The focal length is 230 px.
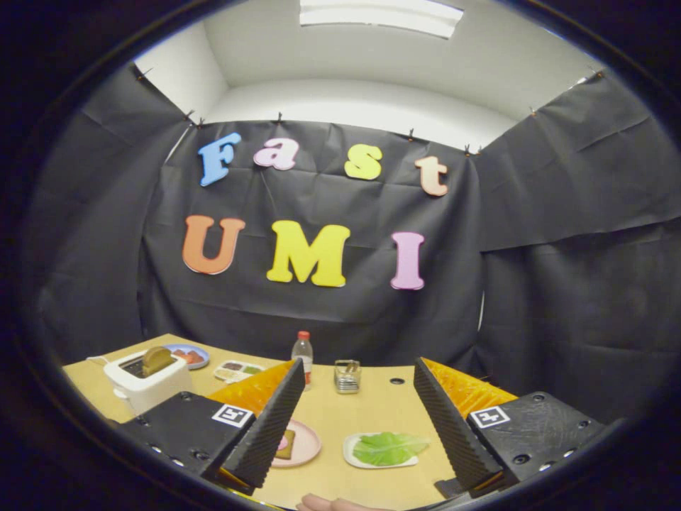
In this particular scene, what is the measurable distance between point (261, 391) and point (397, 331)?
1.016 metres

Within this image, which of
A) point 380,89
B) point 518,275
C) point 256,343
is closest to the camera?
point 518,275

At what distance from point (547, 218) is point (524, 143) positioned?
1.620ft

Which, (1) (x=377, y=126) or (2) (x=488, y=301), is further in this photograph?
(1) (x=377, y=126)

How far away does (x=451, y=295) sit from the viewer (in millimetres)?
1011

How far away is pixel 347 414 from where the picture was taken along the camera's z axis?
1.511 ft

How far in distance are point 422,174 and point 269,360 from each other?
1.260m

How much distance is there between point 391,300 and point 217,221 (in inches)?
37.43

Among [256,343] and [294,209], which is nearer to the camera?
[256,343]

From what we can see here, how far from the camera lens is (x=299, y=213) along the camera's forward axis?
1052 millimetres

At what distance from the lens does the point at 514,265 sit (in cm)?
80.4

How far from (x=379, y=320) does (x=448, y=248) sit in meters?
0.533

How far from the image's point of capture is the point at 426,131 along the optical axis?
1213mm

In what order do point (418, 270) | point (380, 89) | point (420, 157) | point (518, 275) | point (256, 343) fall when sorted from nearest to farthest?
point (518, 275), point (256, 343), point (418, 270), point (420, 157), point (380, 89)

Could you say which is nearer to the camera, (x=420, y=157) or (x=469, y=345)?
(x=469, y=345)

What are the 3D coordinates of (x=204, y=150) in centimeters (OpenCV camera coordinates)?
(-83.9, -71.3, 103.6)

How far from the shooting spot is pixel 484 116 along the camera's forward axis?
4.405 ft

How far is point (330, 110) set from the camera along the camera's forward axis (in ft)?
4.037

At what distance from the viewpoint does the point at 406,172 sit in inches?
44.14

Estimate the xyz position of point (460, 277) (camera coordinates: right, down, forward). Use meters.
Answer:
(0.586, 0.122, 1.016)

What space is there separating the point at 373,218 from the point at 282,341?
786mm

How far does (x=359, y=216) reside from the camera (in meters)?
1.078

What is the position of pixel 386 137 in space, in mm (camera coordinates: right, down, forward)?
(243, -795, 1148)
